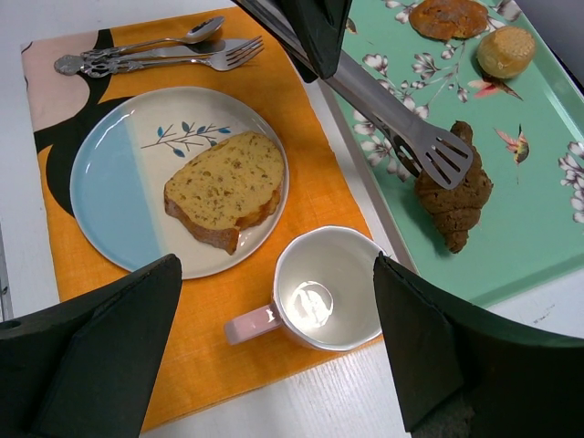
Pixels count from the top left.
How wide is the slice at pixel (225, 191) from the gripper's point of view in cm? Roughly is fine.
12
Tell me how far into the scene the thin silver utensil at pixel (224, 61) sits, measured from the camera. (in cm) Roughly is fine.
41
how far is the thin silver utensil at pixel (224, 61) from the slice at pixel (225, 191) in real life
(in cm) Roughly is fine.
18
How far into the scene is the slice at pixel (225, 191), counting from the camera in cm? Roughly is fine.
33
